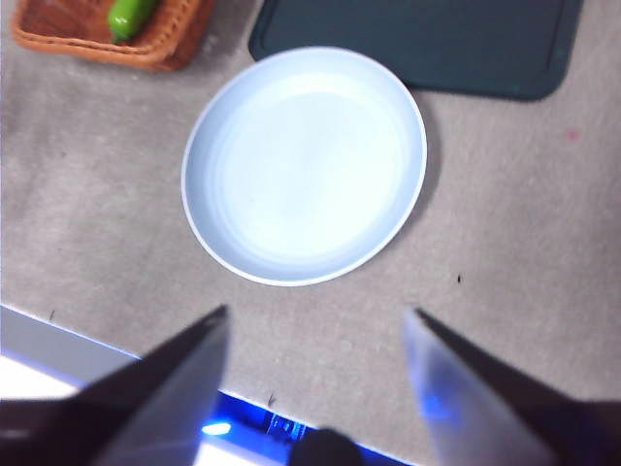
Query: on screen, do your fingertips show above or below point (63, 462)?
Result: In the 2D image, the fingertips are above point (63, 462).
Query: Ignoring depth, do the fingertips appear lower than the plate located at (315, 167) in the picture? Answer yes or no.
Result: Yes.
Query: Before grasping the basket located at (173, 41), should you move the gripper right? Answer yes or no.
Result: no
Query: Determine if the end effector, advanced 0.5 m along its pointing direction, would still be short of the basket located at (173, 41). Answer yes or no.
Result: no
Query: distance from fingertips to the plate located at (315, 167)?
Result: That's about 25.4 cm.
